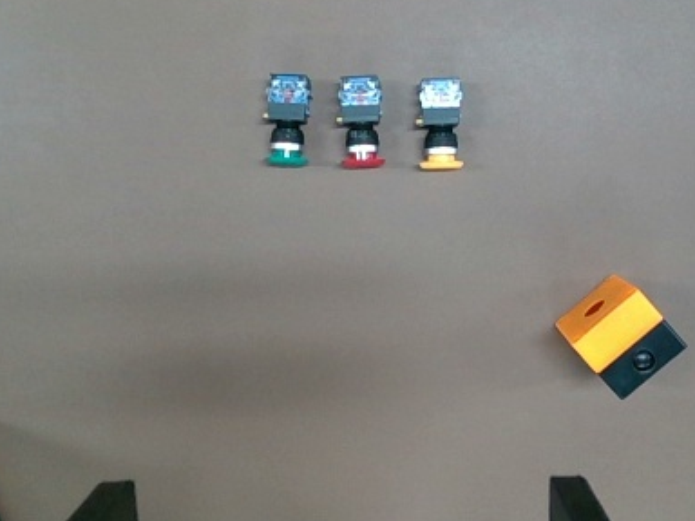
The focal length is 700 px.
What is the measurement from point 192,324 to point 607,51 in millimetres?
453

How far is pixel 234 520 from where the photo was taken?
704 mm

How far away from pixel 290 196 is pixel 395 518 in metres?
0.33

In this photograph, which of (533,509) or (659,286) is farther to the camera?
(533,509)

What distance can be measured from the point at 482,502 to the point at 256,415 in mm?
234

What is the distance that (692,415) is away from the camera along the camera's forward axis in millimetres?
646

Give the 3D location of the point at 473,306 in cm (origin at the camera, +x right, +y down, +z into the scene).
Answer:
(11.7, 4.3, 64.7)

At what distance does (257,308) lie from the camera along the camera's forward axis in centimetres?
66.5

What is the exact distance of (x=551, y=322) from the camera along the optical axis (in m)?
0.64

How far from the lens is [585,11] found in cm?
59.4

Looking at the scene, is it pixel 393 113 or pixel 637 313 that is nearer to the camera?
pixel 637 313

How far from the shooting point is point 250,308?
2.185ft

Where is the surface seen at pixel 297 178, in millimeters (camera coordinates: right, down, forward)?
(-45, -75, 642)

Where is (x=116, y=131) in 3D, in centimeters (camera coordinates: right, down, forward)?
(-21.0, -11.9, 64.9)

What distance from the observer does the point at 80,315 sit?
0.68 meters

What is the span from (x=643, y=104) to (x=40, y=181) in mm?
554

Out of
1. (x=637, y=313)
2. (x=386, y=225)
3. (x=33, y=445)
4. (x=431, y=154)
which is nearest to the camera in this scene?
(x=637, y=313)

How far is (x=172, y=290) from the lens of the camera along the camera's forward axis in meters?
0.67

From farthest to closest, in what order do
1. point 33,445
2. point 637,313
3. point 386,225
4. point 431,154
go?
point 33,445 > point 386,225 > point 431,154 > point 637,313

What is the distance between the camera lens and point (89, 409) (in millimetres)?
696

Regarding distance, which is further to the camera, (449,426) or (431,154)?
(449,426)

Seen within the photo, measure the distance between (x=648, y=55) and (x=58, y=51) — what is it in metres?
0.53

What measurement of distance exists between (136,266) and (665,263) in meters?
0.49
